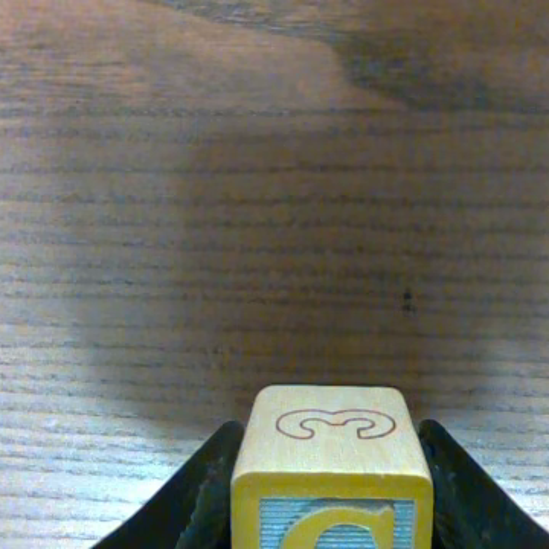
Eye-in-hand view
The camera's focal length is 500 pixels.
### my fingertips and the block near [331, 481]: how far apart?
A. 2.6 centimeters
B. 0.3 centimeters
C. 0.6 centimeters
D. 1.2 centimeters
A

